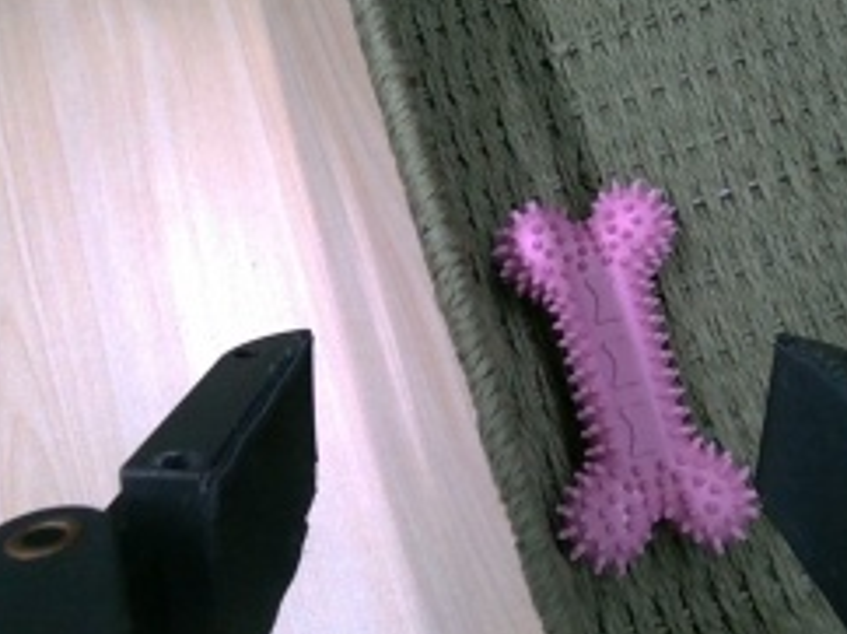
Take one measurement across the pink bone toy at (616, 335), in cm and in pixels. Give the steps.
Real size ≈ 9.6 cm
Opposite edges: (588, 215), (661, 525)
Size in pixels = √((661 − 588)² + (525 − 215)²) = 318 px
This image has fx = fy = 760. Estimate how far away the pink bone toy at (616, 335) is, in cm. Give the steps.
Distance = focal length × real size / size in pixels = 760 × 9.6 / 318 = 22.9 cm
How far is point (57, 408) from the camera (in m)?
0.28
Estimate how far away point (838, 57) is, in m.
0.27
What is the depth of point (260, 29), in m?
0.31
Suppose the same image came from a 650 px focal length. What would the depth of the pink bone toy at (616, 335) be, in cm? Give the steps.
Distance = focal length × real size / size in pixels = 650 × 9.6 / 318 = 19.6 cm
